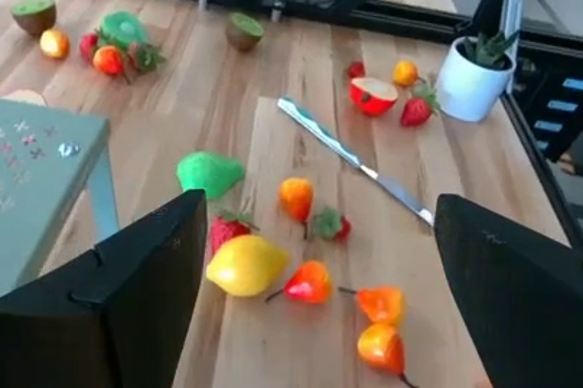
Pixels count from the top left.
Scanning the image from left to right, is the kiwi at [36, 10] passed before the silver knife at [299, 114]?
Yes

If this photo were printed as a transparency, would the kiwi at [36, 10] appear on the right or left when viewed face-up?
Left

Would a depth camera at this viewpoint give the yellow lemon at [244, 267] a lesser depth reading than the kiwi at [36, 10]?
Yes

